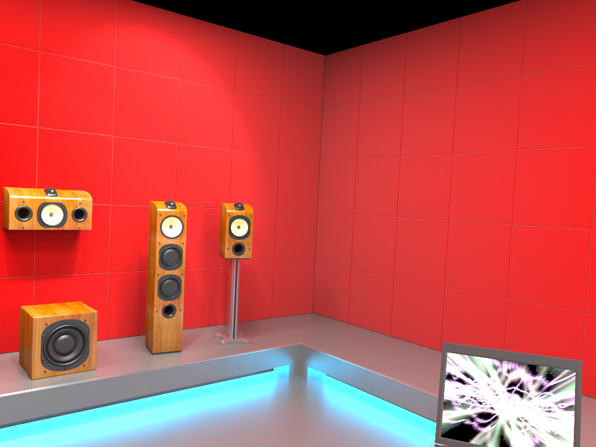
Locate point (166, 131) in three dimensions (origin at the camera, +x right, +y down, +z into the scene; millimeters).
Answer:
(-1022, -711, 4002)

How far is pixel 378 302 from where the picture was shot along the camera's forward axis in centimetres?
441

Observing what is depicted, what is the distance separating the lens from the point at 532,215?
3.37m

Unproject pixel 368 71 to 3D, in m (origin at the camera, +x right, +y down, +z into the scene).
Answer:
(0.61, -1.33, 4.52)

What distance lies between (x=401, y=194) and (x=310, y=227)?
1.09 meters

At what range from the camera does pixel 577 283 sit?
315 cm

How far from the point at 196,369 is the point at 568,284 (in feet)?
7.96

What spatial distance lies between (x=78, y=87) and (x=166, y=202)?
1011mm

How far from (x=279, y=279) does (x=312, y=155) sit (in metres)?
1.23

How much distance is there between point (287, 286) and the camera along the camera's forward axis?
486 centimetres

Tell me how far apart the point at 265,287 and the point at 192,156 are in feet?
4.45

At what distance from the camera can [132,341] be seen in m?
3.79

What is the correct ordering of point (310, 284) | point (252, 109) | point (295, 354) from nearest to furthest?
point (295, 354)
point (252, 109)
point (310, 284)

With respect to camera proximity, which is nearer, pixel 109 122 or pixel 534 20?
pixel 534 20

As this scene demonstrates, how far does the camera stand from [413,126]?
4132mm

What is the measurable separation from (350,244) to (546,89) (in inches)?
81.1

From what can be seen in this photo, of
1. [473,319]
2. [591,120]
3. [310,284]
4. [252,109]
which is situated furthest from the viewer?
[310,284]

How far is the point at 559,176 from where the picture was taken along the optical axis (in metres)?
3.24

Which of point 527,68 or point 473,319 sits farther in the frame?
point 473,319

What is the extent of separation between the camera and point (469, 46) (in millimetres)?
3747

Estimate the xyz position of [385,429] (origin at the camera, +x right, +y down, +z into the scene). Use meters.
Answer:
(0.52, 1.23, 3.08)

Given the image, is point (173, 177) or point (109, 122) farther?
point (173, 177)

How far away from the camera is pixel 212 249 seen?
170 inches
